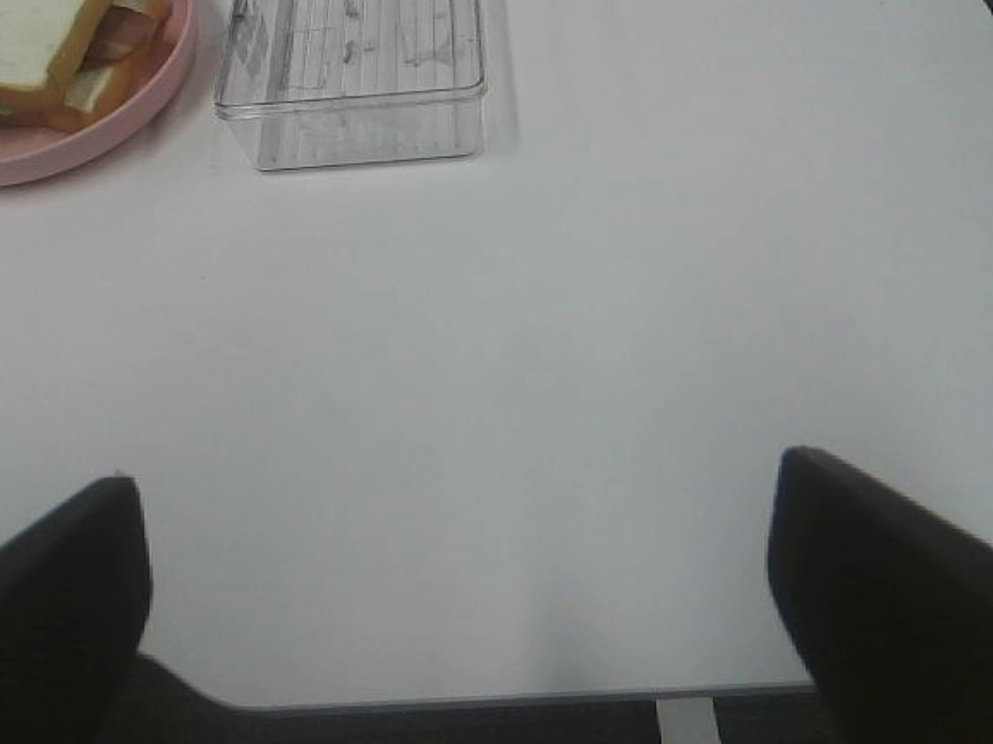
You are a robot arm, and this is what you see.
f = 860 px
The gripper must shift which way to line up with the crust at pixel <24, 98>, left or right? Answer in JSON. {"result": "left"}
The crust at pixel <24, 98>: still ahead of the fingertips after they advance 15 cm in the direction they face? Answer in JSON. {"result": true}
